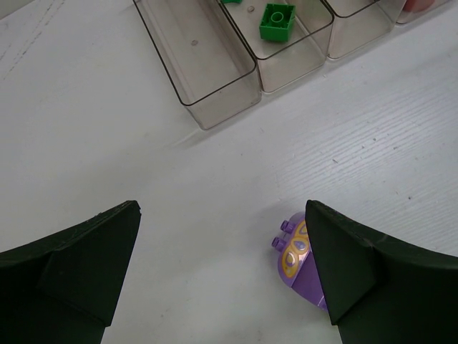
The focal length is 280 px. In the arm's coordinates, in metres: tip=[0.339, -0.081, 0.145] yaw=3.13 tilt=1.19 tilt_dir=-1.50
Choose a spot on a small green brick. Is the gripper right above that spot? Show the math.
Small green brick: at (277, 23)
Where the gripper would land: (254, 230)
Offset right in the image ≈ 0.036 m
Offset up in the image ≈ 0.212 m
Image right, in the arm's axes = (cos(yaw), sin(yaw)) = (cos(3.13), sin(3.13)) = (-1.000, 0.012)
Image up, in the arm's axes = (-sin(yaw), cos(yaw)) = (-0.012, -1.000)
Move = offset right · image right + offset up · image up = 0.036 · (-1.000, 0.012) + 0.212 · (-0.012, -1.000) = (-0.039, -0.212) m
Goal = tip + move = (0.339, -0.081) + (-0.039, -0.212) = (0.300, -0.293) m
Distance to move = √((-0.039)² + (-0.212)²) = 0.216 m
Lined up (within 0.02 m)? 0.216 ≥ 0.02, so no
